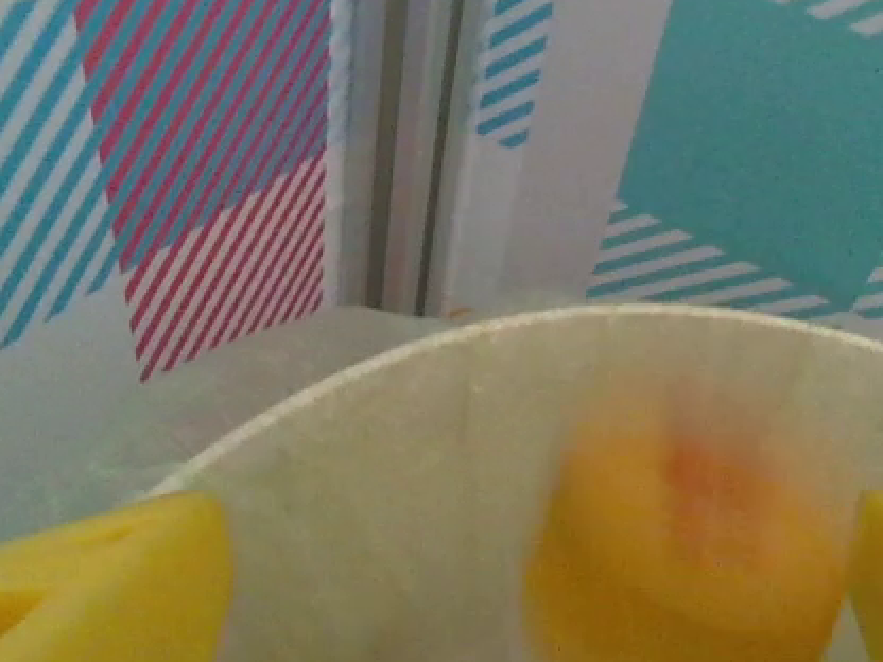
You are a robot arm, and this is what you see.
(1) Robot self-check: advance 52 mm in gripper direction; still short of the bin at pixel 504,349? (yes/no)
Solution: Yes
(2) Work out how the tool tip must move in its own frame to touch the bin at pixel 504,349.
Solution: 6 mm left, 30 mm down and 80 mm forward
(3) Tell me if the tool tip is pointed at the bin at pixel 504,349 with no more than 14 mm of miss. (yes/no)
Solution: No
